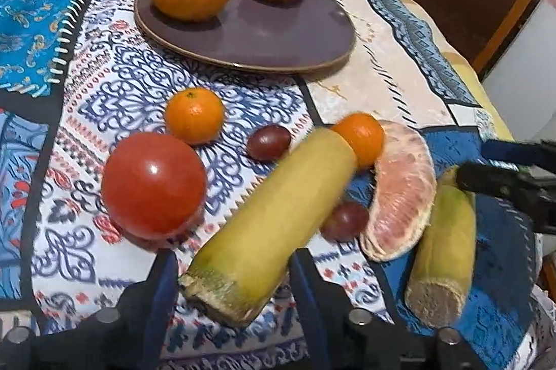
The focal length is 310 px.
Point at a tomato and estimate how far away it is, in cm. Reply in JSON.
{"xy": [154, 178], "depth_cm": 11.9}
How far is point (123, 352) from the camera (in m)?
0.065
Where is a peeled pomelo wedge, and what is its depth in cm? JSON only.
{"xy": [405, 176], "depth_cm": 16.8}
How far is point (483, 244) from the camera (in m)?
0.170
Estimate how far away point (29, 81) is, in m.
0.184
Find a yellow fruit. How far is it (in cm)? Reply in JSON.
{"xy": [239, 268], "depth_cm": 10.8}
